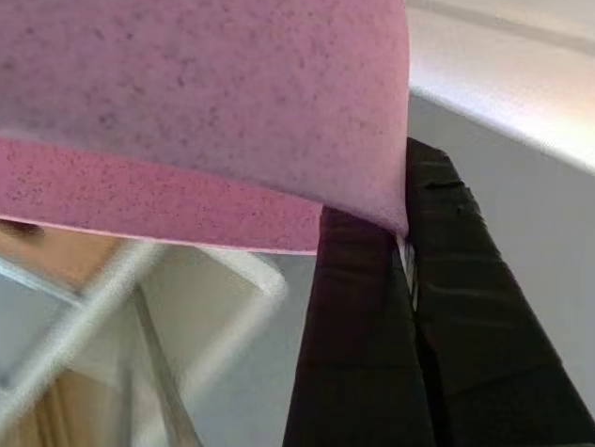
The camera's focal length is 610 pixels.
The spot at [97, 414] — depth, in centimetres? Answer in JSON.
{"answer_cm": 28.8}
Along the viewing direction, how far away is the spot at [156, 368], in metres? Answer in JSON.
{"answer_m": 0.304}
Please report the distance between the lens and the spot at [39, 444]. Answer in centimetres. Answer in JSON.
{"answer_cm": 27.6}
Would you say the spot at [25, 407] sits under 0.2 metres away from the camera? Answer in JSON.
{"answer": false}
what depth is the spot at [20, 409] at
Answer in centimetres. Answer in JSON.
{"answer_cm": 27.9}
